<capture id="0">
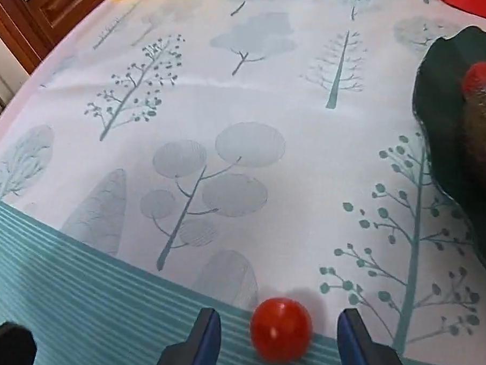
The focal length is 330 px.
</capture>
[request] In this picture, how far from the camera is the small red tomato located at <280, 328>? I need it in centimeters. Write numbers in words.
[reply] Thirteen centimetres
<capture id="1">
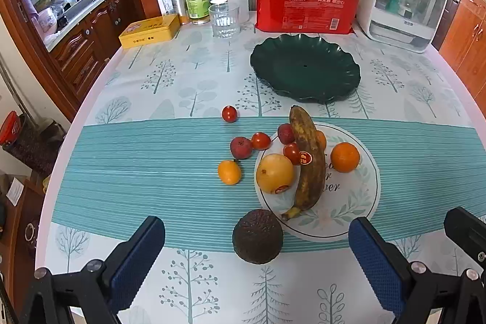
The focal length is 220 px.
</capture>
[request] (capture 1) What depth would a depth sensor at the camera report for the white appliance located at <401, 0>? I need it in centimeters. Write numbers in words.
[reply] Forty-three centimetres
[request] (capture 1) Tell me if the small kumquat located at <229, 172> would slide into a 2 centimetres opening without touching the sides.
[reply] Nope
